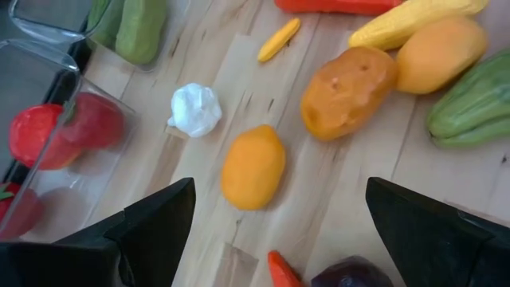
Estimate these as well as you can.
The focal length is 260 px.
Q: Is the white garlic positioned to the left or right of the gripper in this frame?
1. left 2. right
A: 1
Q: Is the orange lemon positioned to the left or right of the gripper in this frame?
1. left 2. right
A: 1
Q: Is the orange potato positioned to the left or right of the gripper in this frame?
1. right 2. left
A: 1
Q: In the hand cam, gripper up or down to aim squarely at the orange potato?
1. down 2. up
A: 2
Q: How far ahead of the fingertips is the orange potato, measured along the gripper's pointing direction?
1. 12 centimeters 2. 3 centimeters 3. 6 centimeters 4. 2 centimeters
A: 1
